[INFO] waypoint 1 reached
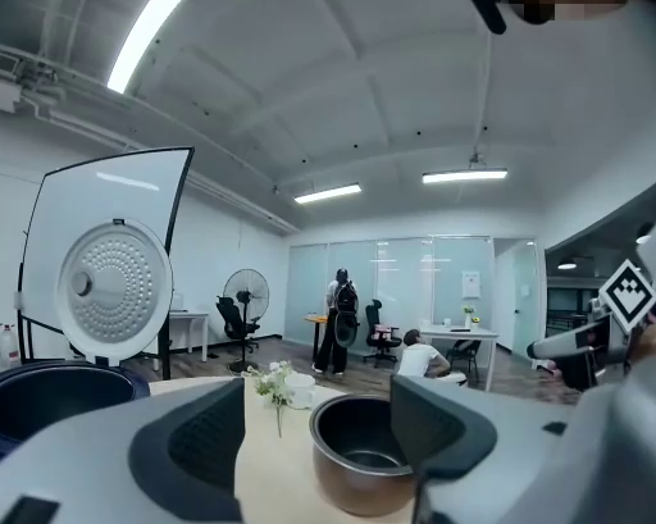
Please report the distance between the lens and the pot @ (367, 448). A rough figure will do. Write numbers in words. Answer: Thirty-two centimetres.
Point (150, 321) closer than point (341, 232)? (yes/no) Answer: Yes.
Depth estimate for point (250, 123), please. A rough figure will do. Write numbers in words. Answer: Two hundred sixty-nine centimetres.
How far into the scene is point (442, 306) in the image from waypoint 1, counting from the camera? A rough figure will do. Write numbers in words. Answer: Three hundred ten centimetres.
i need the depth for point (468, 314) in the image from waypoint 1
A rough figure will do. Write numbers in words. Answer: Two hundred forty-six centimetres.
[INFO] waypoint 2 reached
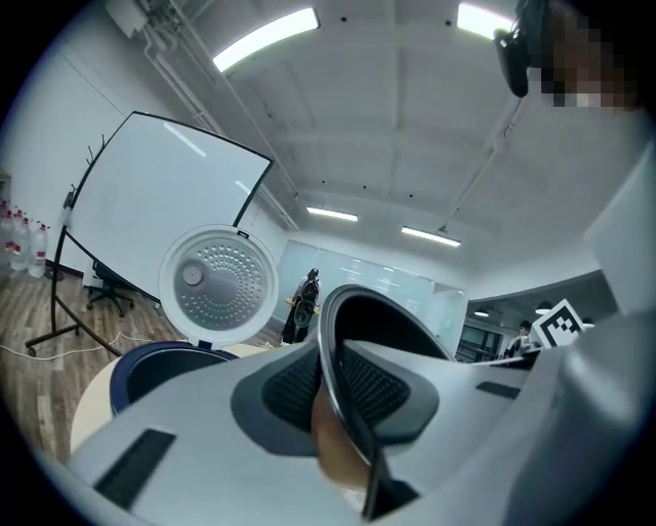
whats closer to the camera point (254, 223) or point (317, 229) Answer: Point (254, 223).
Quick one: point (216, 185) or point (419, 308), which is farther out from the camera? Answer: Point (419, 308).
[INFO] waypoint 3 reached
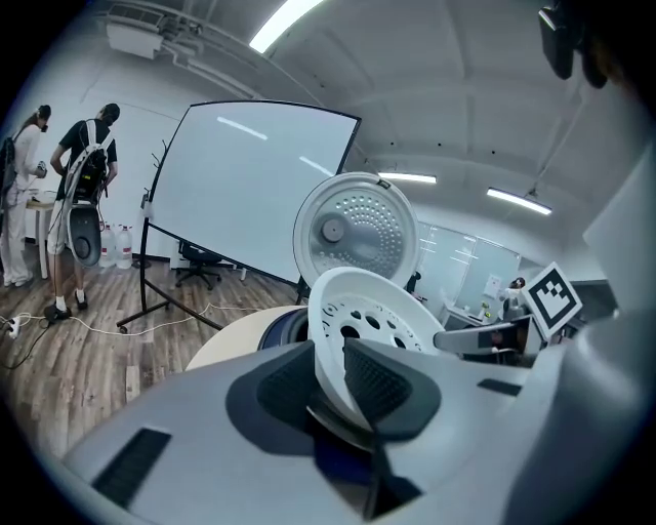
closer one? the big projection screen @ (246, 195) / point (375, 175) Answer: Point (375, 175).
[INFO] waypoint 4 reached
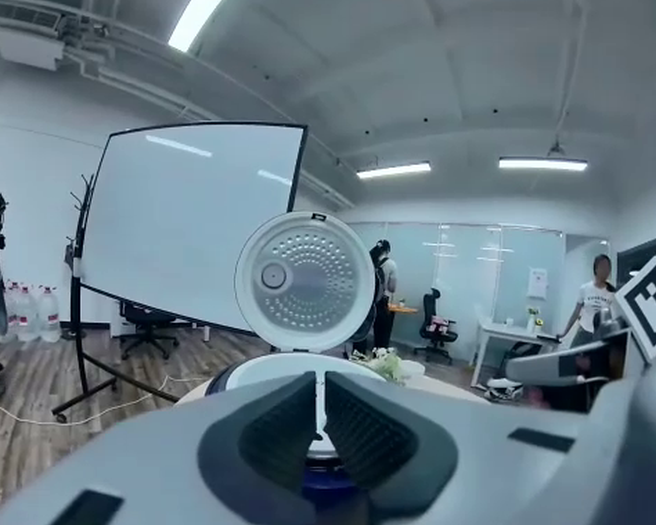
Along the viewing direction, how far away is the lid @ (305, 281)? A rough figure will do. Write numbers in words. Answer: Thirty-nine centimetres.
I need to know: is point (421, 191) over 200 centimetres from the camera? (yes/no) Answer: Yes.
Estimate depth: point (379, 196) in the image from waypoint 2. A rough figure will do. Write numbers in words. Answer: Three hundred thirty-three centimetres.
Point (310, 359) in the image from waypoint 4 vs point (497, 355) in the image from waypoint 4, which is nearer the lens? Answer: Point (310, 359) in the image from waypoint 4.
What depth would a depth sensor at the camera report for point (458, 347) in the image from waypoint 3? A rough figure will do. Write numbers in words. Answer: Fourteen centimetres.
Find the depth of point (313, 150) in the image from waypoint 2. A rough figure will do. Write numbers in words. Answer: Two hundred eighty centimetres.
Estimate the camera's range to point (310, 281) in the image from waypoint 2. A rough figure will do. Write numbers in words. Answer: Two hundred eighty-four centimetres.
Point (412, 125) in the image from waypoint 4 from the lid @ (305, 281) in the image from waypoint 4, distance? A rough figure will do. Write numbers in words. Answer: Three hundred ninety-one centimetres.
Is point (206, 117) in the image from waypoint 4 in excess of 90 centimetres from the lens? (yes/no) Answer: Yes.
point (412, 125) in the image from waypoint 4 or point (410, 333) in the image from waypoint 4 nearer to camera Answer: Point (412, 125) in the image from waypoint 4.
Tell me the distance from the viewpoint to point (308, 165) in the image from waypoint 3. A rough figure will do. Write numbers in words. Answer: Sixty-three centimetres.
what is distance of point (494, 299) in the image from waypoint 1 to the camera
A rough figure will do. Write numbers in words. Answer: Two hundred seventy-seven centimetres.
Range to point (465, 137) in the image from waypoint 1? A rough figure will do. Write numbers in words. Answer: Two hundred fifty-one centimetres.
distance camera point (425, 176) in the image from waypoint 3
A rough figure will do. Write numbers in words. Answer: Two hundred thirty-six centimetres.
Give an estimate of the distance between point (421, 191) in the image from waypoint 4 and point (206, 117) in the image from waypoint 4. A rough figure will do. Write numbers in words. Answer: Three hundred eighty-eight centimetres.
